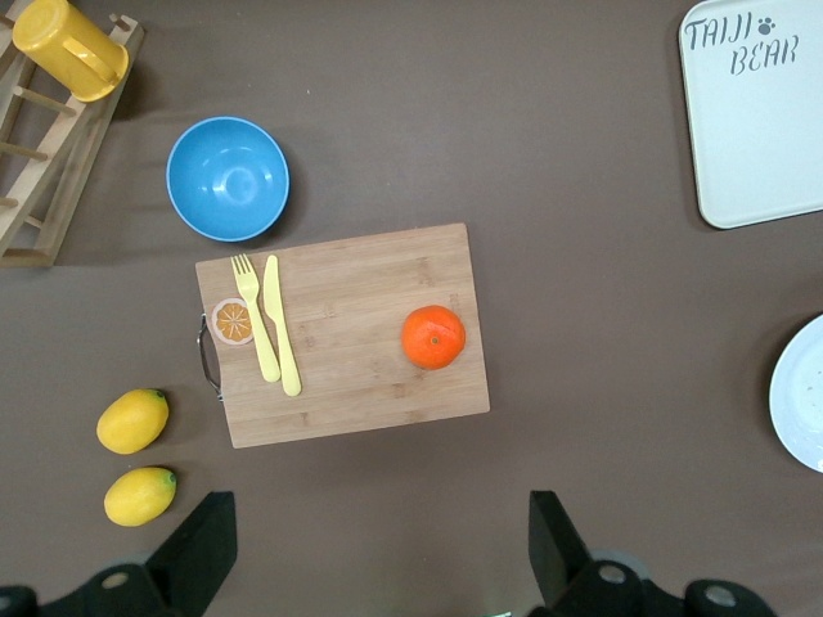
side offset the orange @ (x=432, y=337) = right by 2.9 centimetres
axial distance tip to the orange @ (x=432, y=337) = 39.2 centimetres
